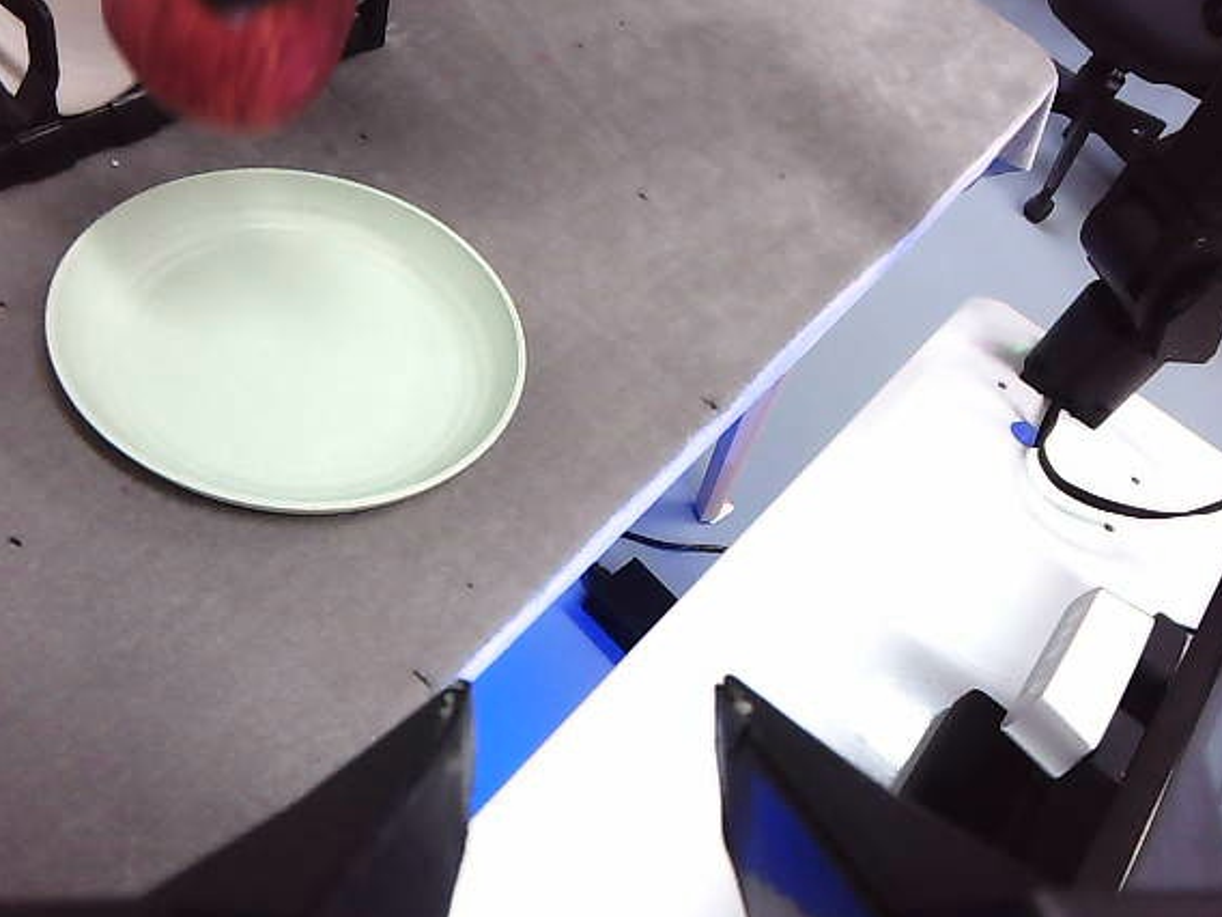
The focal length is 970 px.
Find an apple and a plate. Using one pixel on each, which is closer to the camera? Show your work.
Apple: at (233, 52), depth ≈ 32.8 cm
Plate: at (282, 334), depth ≈ 44.4 cm
Depths: 32.8 < 44.4
Answer: apple
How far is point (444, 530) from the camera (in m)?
0.418
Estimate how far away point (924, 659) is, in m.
0.452
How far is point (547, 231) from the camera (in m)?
0.540
